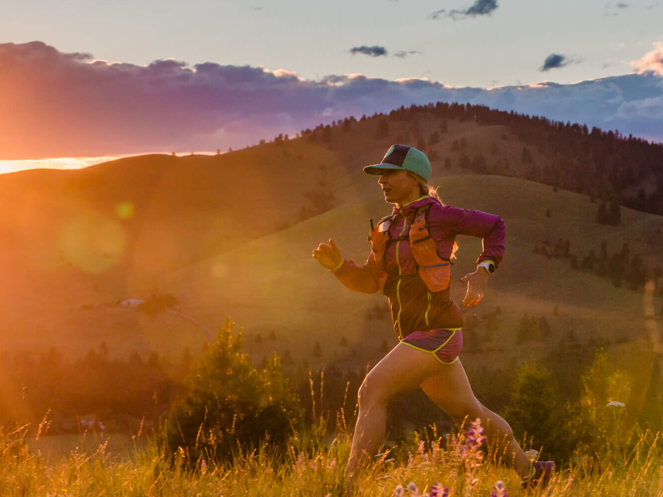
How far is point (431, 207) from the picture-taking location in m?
5.14

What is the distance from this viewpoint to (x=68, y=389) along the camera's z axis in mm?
24140

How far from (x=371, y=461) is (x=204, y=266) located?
185 ft

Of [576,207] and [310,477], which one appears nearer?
[310,477]

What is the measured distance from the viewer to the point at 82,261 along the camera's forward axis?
67883mm

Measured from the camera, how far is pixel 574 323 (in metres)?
40.1

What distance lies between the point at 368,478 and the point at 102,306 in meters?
39.9

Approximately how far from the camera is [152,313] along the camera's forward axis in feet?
136

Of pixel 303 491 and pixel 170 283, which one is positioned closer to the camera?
pixel 303 491

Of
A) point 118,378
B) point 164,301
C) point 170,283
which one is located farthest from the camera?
point 170,283

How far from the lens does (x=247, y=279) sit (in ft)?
178

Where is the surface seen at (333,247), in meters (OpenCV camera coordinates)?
(0.02, 0.00, 5.31)

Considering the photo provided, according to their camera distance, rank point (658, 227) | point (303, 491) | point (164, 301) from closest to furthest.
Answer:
point (303, 491) → point (164, 301) → point (658, 227)

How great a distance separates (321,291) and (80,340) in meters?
16.6

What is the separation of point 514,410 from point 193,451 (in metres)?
5.82

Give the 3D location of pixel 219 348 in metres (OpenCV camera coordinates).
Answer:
(-1.44, 1.31, 10.90)

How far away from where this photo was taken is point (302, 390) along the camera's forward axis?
2373 cm

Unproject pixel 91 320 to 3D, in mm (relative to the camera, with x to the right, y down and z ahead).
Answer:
(-11057, 3409, 39666)

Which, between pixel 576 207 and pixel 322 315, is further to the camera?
pixel 576 207

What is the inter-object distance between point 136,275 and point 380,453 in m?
56.5

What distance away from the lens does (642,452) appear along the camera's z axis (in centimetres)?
1153

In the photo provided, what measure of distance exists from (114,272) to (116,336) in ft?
91.6

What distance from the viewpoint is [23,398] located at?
867 inches
